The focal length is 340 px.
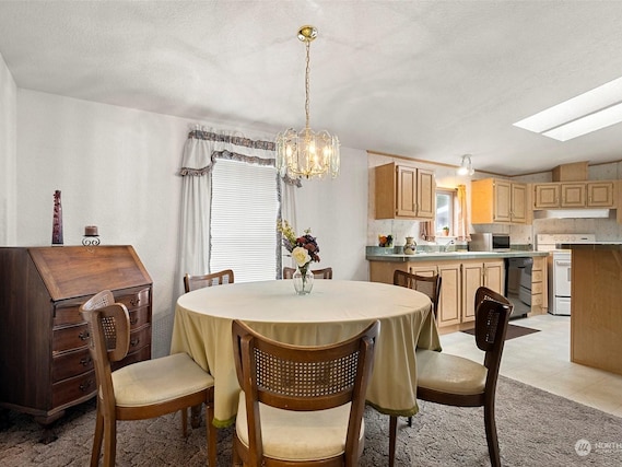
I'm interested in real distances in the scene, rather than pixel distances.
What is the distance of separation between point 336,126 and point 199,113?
1435mm

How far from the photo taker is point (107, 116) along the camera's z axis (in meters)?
3.00

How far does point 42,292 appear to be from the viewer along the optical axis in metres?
2.02

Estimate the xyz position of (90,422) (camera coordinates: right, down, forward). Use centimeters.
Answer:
(-142, 122, 220)

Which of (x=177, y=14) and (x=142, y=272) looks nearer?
(x=177, y=14)

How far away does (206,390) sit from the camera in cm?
165

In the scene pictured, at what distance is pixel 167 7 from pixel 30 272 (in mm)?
1754

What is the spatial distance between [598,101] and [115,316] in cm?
524

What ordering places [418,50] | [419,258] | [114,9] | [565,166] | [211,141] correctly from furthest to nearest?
[565,166] → [419,258] → [211,141] → [418,50] → [114,9]

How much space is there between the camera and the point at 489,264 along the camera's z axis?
16.0 ft

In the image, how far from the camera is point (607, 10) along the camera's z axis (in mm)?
2263

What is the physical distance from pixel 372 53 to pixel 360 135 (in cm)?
161

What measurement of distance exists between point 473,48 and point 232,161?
2.35 metres

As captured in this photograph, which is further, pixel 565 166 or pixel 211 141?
pixel 565 166

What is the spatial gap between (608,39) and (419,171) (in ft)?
7.65

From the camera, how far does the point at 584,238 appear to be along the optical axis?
6.03 meters

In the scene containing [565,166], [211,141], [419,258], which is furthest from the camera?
[565,166]

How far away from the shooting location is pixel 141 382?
1626 millimetres

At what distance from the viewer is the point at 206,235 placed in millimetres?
3399

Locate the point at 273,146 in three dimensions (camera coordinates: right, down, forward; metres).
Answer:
(-0.41, -0.97, 3.80)

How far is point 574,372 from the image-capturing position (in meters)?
3.10

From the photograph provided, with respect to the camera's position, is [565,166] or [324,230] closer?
[324,230]

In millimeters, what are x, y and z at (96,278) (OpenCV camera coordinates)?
(-1448, 302, 2305)
